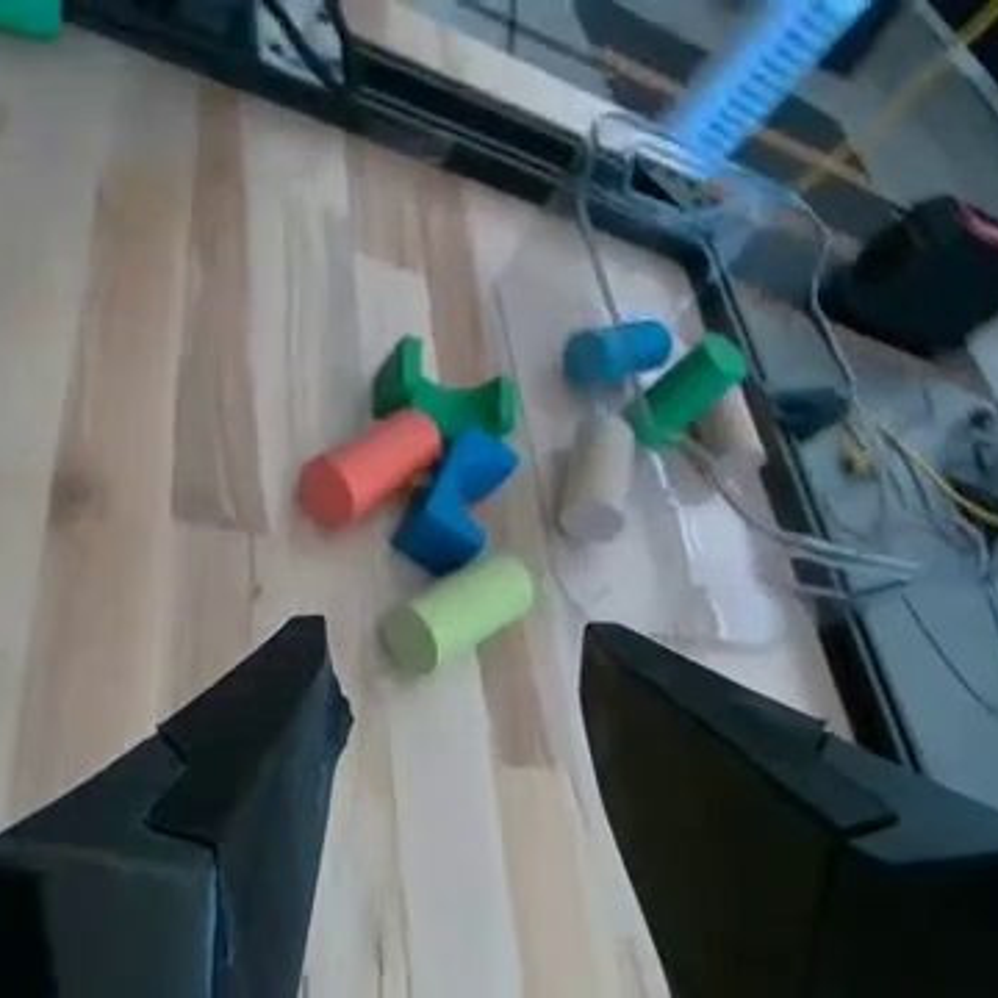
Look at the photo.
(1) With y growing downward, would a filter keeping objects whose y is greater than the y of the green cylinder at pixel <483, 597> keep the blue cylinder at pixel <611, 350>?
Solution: No.
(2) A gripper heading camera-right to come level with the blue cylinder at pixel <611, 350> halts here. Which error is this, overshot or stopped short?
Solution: Stopped short.
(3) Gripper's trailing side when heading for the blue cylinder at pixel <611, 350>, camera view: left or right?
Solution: Left.
